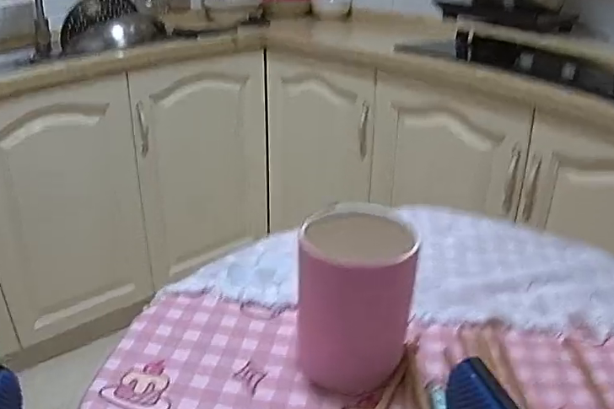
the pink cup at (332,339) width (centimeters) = 7.4
